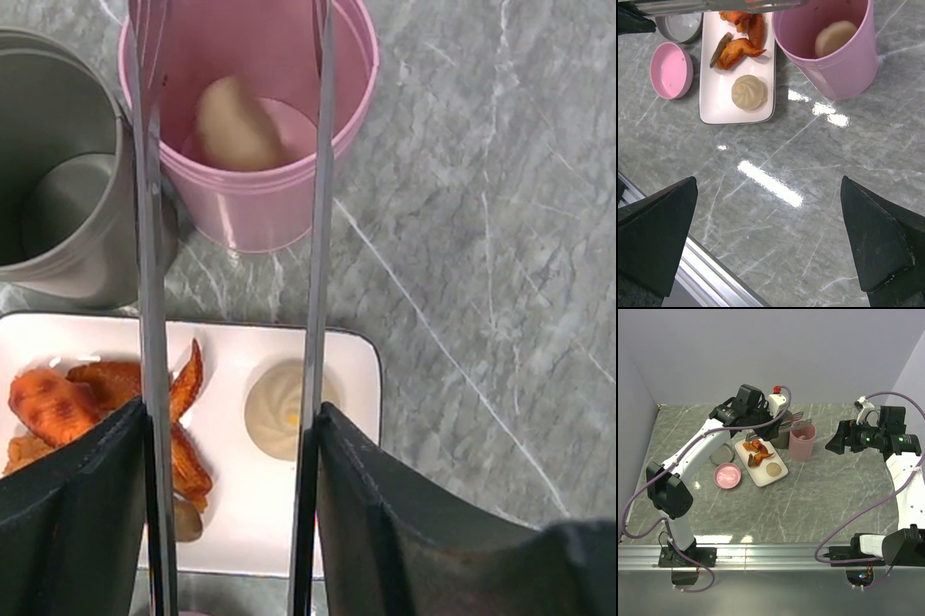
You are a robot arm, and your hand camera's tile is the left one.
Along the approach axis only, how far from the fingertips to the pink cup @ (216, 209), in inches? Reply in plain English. The remaining forward travel before the fingers are even with the pink cup @ (216, 209) is 6.0 inches.
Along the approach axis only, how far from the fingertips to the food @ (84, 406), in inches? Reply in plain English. The remaining forward travel before the fingers are even with the food @ (84, 406) is 4.0 inches.
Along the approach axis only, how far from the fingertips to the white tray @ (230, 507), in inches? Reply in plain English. The remaining forward travel before the fingers are even with the white tray @ (230, 507) is 2.8 inches.
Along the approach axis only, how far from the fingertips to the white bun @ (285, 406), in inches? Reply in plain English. The remaining forward travel before the fingers are even with the white bun @ (285, 406) is 4.1 inches.
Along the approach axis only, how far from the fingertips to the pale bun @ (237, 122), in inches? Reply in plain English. The remaining forward travel before the fingers are even with the pale bun @ (237, 122) is 8.0 inches.
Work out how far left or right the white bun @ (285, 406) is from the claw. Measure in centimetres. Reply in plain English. To be in line with the white bun @ (285, 406), the fingertips should slide 2.2 centimetres right.
